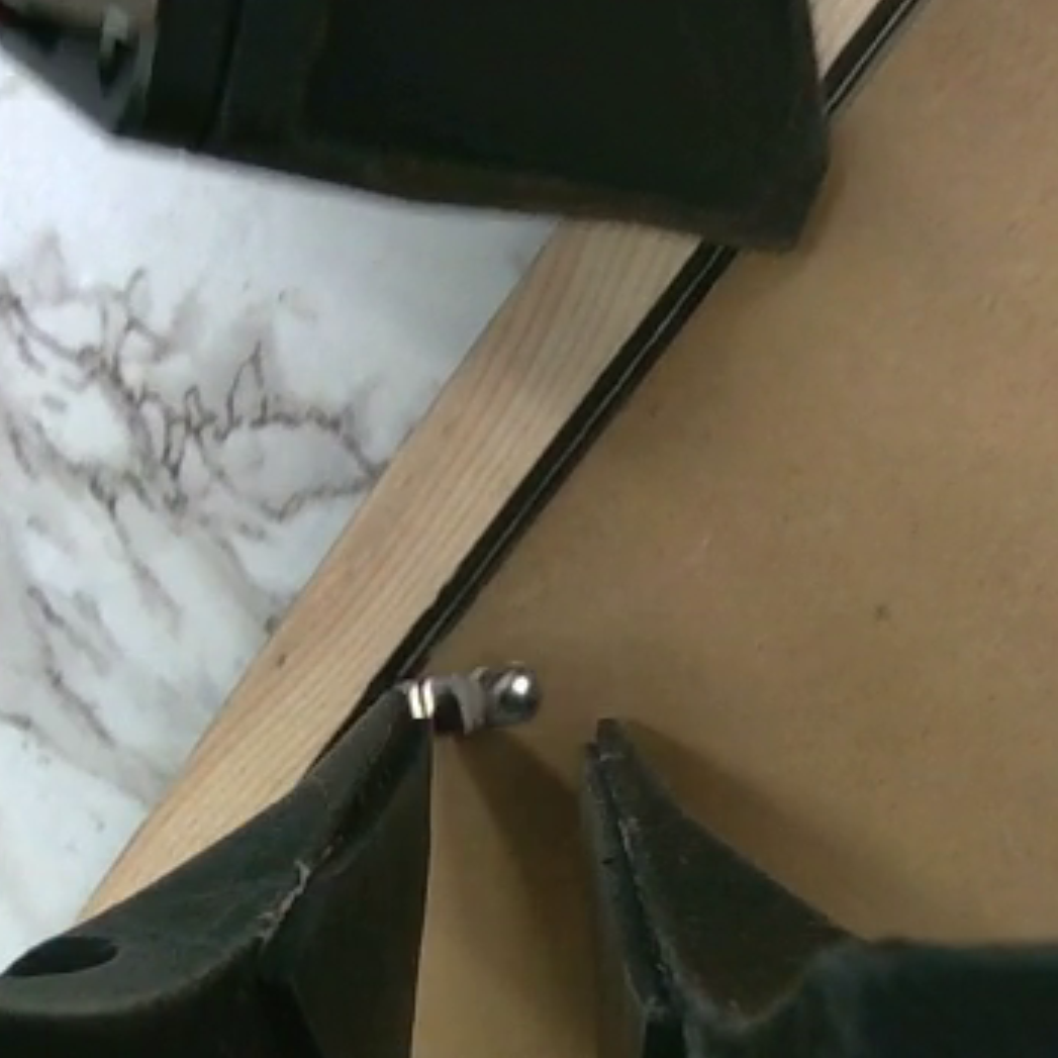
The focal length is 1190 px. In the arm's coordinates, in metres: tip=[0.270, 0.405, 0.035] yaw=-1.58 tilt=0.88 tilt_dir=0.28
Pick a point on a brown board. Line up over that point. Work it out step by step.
Brown board: at (1032, 562)
Going straight down, the gripper lands at: (529, 736)
Offset right in the picture ~ 0.063 m
Offset up in the picture ~ 0.023 m
Picture right, in the arm's axes = (cos(yaw), sin(yaw)) = (cos(-1.58), sin(-1.58)) = (-0.009, -1.000)
Picture up, in the arm's axes = (-sin(yaw), cos(yaw)) = (1.000, -0.009)
Move = offset right * picture right + offset up * picture up = 0.063 * (-0.009, -1.000) + 0.023 * (1.000, -0.009) = (0.022, -0.063) m
Goal = tip + move = (0.270, 0.405) + (0.022, -0.063) = (0.292, 0.342) m
Length of the move = sqrt(0.022**2 + (-0.063)**2) = 0.067 m
Lined up before the move (within 0.02 m)? 0.067 >= 0.02, so no
